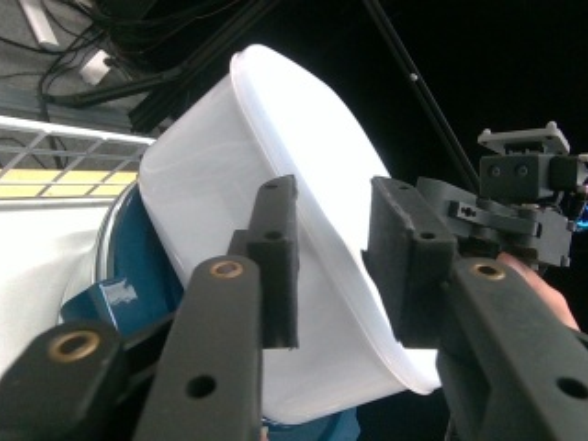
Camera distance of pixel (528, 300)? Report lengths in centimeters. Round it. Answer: Approx. 7 cm.
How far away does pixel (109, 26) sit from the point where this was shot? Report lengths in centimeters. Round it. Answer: Approx. 164 cm.
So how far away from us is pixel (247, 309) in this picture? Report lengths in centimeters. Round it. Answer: Approx. 6 cm.
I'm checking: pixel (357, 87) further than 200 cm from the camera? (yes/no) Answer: No.
